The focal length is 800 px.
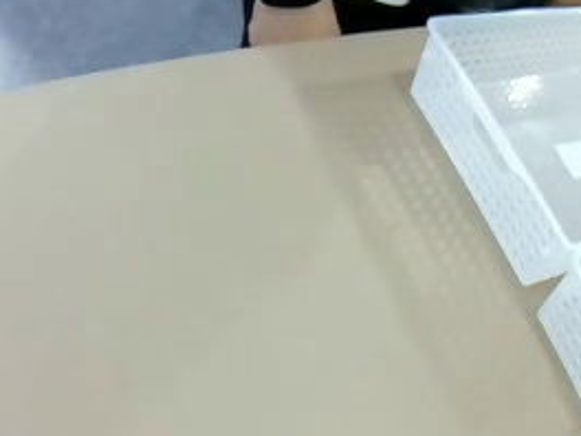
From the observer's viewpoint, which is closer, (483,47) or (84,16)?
(483,47)

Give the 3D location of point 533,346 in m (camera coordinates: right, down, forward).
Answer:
(0.176, 0.090, 0.554)

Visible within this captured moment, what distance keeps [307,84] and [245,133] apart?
77 mm

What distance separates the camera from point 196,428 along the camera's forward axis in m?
0.463

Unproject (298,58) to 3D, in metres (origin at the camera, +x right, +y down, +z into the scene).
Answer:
(0.007, -0.132, 0.650)

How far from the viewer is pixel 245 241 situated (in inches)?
21.39

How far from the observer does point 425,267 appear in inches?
22.34

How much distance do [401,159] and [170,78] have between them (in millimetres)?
188

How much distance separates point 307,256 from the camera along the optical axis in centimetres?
54.8

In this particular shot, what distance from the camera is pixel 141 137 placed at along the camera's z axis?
0.569 meters

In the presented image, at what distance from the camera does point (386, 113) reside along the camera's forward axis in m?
0.640

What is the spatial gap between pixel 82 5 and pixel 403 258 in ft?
5.124

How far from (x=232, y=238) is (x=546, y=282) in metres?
0.242

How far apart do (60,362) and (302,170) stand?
0.228 m

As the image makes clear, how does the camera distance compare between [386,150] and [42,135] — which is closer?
[42,135]

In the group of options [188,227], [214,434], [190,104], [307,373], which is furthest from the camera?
[190,104]

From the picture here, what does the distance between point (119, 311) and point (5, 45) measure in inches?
58.26

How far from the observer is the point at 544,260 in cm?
54.8

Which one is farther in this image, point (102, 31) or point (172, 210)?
point (102, 31)

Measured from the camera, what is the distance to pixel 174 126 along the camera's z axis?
1.911 ft

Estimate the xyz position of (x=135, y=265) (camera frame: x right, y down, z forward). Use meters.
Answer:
(-0.101, 0.030, 0.513)

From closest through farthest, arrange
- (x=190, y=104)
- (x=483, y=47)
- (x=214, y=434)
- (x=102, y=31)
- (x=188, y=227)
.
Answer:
1. (x=214, y=434)
2. (x=188, y=227)
3. (x=190, y=104)
4. (x=483, y=47)
5. (x=102, y=31)

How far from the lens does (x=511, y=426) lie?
0.515m
